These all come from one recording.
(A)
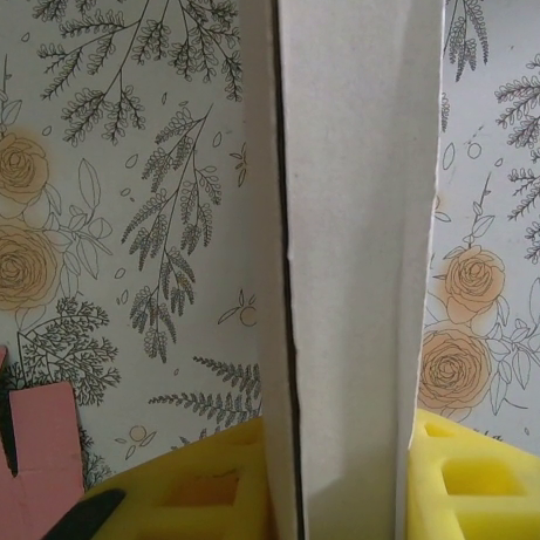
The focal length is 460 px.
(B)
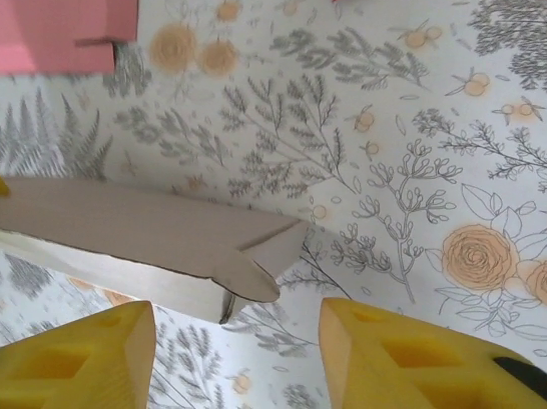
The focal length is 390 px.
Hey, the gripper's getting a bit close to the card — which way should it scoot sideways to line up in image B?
Left.
